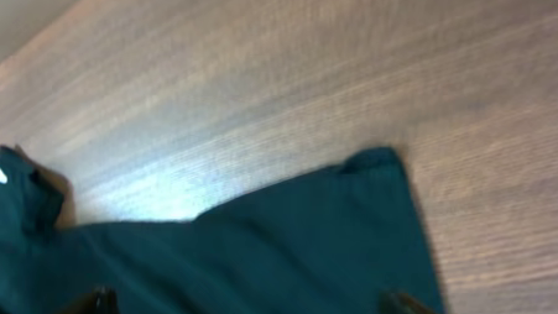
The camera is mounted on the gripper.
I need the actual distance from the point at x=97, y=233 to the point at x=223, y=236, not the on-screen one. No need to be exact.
155 mm.
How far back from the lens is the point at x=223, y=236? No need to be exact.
322 mm.
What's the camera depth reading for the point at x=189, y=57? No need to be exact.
365 mm.
